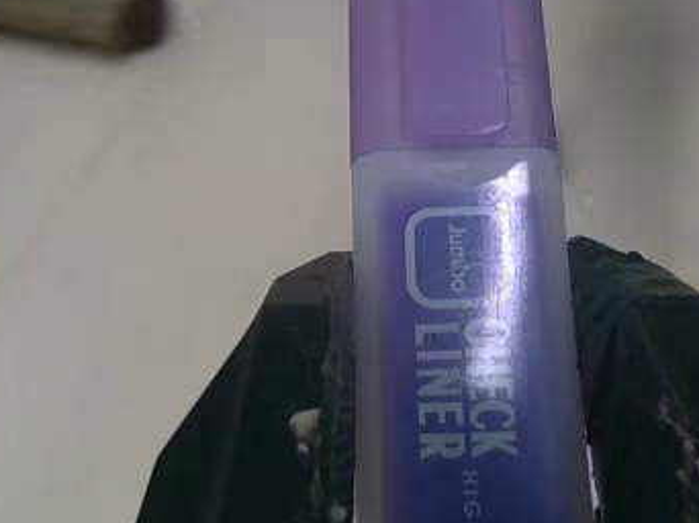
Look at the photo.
is the point at x=462, y=356 further away than 1.5 inches from cam yes
By what amount is the point at x=117, y=62 deeper than the point at x=520, y=276? Tell me briefly. Roughly 13.8 inches farther from the camera.
Depth comparison between the point at x=360, y=162 and the point at x=681, y=48: which is farther? Tell me briefly. Farther: the point at x=681, y=48
how far away is the point at x=681, y=48 from the point at x=117, y=62
Tell me briefly. 11.8 inches
What's the camera depth reading for the point at x=420, y=64? Tell me briefly. Roughly 3.7 inches from the viewpoint.
Can you measure the point at x=368, y=468 to the point at x=420, y=64? Tell me briefly. Around 1.8 inches, point to point.
